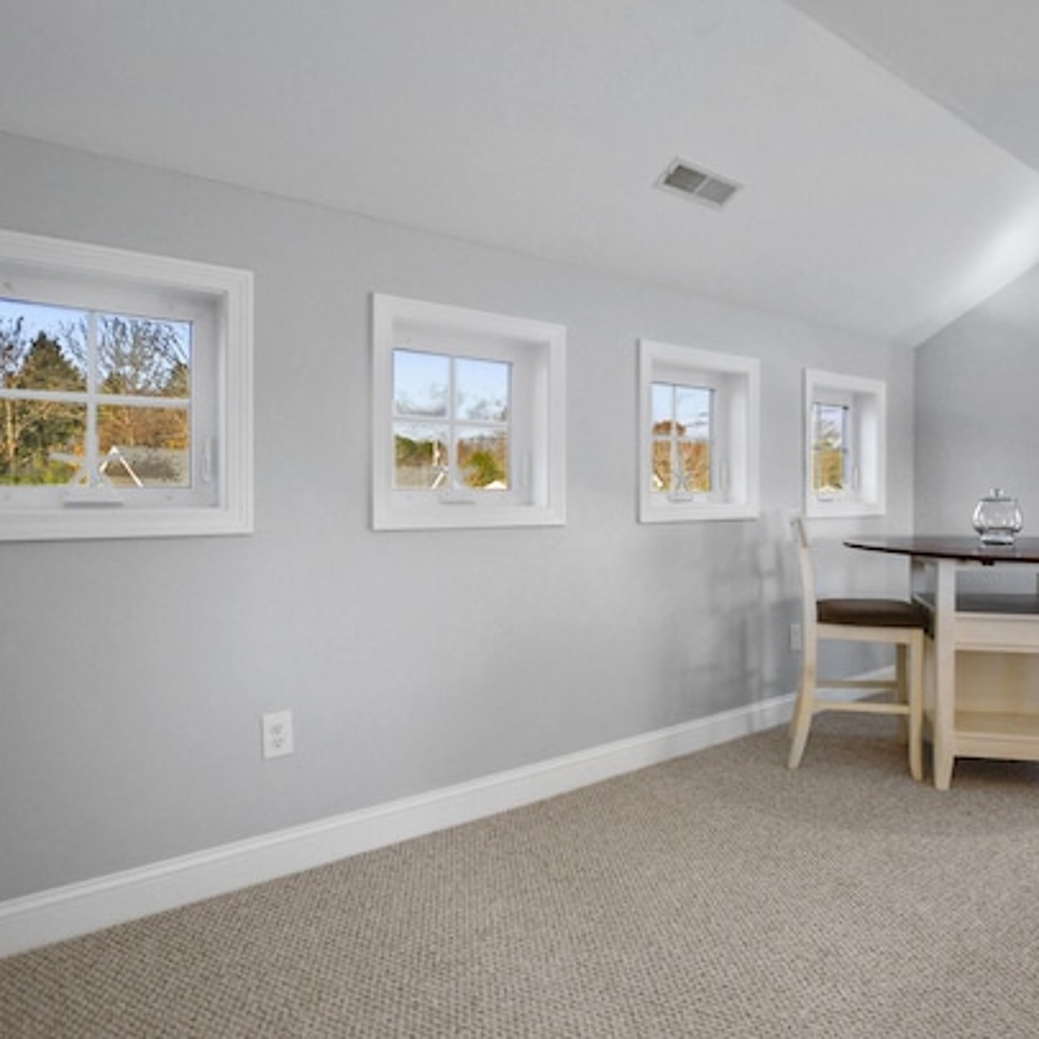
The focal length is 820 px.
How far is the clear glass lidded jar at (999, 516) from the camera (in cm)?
324.2
